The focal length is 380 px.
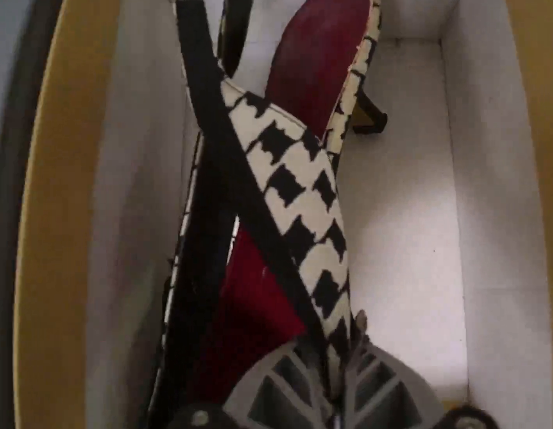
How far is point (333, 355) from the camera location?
10.0cm

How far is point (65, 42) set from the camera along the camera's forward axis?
10.6 cm

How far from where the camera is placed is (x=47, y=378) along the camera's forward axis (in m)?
0.09

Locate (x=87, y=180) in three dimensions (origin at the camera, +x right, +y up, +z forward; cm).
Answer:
(-5.6, 1.0, 11.6)

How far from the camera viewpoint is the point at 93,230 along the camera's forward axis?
118 mm

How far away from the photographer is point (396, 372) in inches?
3.38

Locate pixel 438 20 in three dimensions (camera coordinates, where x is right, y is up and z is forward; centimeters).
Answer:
(8.3, 10.3, 18.7)

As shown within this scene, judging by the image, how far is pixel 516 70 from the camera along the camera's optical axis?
0.390 ft

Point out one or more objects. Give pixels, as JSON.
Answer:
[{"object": "black-and-white checked slingback shoe", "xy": [303, 183]}]

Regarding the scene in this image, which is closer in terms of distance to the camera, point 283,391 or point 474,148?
point 283,391

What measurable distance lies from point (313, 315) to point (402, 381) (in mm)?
29

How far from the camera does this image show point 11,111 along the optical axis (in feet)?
0.31

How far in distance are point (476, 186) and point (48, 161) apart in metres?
0.16

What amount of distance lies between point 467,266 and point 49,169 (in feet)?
0.54

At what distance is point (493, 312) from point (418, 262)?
4.5cm

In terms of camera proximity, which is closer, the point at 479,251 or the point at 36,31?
the point at 36,31

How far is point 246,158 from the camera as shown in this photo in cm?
9.9
